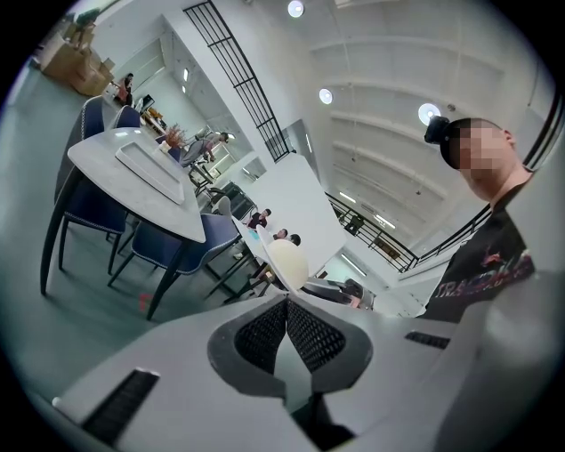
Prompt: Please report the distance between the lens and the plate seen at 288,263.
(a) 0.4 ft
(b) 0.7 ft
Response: b

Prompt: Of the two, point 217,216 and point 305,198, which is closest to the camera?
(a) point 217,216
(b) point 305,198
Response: a

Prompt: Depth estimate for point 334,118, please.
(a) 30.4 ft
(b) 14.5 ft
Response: b

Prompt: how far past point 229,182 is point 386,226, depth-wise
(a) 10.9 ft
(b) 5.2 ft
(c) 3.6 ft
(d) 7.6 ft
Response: c

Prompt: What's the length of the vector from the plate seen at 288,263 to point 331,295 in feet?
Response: 0.4 ft

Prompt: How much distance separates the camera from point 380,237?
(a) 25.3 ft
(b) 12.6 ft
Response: b

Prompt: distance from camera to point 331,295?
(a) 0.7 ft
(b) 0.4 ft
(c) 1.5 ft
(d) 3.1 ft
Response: a

